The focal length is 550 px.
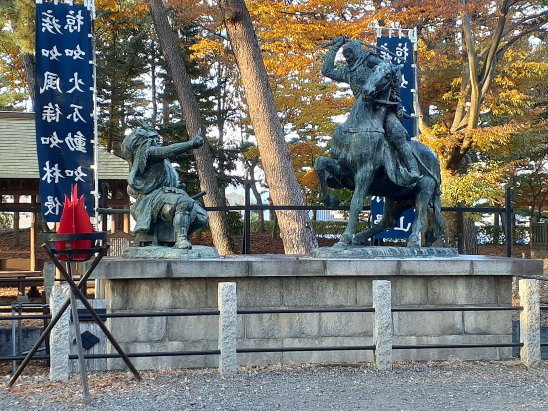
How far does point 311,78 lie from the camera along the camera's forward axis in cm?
1806

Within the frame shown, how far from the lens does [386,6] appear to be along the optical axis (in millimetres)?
15242

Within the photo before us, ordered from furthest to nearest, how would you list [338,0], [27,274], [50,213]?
1. [338,0]
2. [27,274]
3. [50,213]

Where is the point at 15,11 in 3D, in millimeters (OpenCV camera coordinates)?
(-5637, -4232, 11914)

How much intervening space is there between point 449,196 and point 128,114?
13016 millimetres

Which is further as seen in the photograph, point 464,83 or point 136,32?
point 136,32

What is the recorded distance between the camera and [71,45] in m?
9.20

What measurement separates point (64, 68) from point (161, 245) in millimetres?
4211

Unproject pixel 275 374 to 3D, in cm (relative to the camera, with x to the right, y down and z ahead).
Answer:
(2, 176, 569)

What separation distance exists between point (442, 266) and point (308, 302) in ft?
5.36

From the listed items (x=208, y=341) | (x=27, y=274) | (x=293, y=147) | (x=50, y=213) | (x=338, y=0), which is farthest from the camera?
(x=293, y=147)

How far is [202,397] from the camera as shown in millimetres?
4793

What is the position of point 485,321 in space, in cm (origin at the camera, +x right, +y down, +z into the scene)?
(256, 141, 662)

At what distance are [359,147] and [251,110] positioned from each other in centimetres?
483

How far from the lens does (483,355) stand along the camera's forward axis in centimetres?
664

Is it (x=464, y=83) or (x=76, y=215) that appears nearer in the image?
(x=76, y=215)

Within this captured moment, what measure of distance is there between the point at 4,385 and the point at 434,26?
50.4 ft

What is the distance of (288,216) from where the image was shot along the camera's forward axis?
10758 millimetres

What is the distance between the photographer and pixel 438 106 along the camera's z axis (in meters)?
18.7

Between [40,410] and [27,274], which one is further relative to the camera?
[27,274]

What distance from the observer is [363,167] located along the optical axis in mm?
6770

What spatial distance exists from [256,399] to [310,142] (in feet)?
51.4

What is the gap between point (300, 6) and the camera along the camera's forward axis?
14898 millimetres
